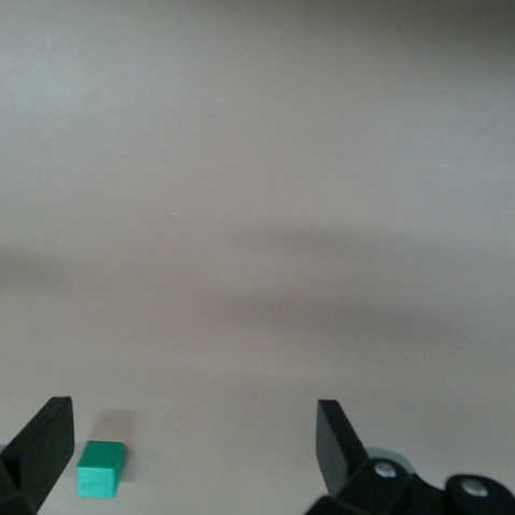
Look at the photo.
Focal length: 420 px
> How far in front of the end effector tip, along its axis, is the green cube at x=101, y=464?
About 0.343 m, forward only.
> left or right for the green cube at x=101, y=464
Going by the photo, left.
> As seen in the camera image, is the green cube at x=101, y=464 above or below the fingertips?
The green cube at x=101, y=464 appears below the fingertips in the camera image.
